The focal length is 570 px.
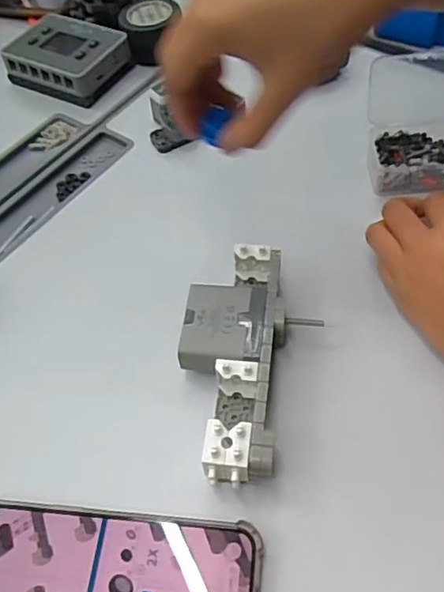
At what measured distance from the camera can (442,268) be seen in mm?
341

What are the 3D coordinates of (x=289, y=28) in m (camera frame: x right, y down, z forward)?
(0.034, -0.134, 0.287)

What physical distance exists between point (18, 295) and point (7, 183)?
11.7 cm

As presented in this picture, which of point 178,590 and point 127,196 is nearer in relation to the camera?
point 178,590

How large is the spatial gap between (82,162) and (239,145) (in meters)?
0.203

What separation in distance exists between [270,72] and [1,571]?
0.298m

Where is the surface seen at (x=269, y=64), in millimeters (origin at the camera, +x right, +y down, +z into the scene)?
(25, -121, 301)

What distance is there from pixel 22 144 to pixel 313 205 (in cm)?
26.8

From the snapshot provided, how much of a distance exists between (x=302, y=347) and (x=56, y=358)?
0.174m

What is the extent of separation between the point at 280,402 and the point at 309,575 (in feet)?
0.323

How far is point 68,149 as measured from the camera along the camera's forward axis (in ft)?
1.645

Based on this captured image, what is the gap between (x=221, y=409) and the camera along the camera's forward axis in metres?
0.347

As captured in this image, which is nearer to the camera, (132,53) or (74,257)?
(74,257)

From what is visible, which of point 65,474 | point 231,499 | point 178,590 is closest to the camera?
point 178,590

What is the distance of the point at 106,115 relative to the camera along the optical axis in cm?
51.7

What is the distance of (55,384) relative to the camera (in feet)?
1.293

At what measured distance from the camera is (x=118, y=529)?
0.303 m

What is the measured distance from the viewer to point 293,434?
339mm

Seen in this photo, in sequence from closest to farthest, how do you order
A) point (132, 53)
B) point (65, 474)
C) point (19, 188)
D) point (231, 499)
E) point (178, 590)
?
point (178, 590) → point (231, 499) → point (65, 474) → point (19, 188) → point (132, 53)

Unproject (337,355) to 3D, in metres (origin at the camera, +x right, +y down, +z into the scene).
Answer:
(0.075, 0.039, 0.367)

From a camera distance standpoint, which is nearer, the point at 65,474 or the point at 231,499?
the point at 231,499

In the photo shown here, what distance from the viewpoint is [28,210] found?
0.461m

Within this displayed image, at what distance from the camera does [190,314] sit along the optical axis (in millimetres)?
353
